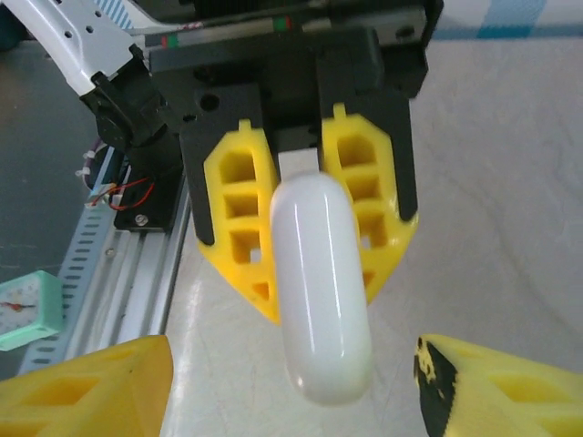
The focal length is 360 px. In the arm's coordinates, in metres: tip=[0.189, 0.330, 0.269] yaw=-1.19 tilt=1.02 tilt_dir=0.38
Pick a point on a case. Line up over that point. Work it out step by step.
Case: at (321, 283)
Spot straight below the gripper: (292, 354)
Gap right in the image ≈ 0.007 m
Gap up in the image ≈ 0.014 m
Image right, in the arm's axes = (cos(yaw), sin(yaw)) = (cos(-1.19), sin(-1.19)) = (0.372, -0.928)
Image up, in the arm's axes = (-sin(yaw), cos(yaw)) = (0.928, 0.372)
Move = gap right × image right + gap up × image up = 0.007 × (0.372, -0.928) + 0.014 × (0.928, 0.372) = (0.016, -0.001) m
New position = tip + move = (0.189, 0.330) + (0.016, -0.001) = (0.205, 0.329) m
Distance to move = √(0.016² + (-0.001)²) = 0.016 m
Lined up before the move (within 0.02 m)? 0.016 < 0.02, so yes
